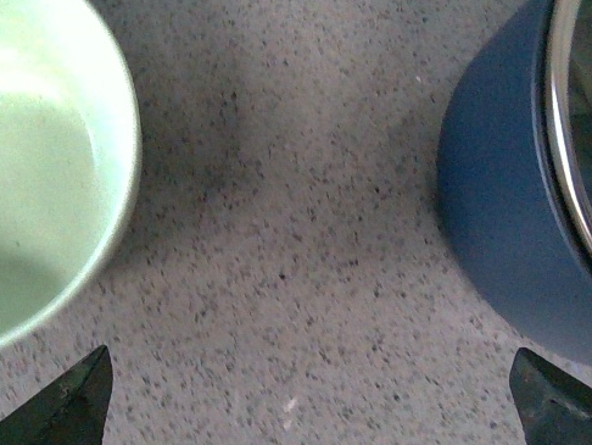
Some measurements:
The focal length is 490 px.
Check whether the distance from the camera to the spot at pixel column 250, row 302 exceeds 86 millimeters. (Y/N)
Y

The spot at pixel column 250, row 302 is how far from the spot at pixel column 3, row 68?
136 millimeters

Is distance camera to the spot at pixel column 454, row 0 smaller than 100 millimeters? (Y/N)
N

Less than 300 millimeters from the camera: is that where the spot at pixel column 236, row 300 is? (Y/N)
Y

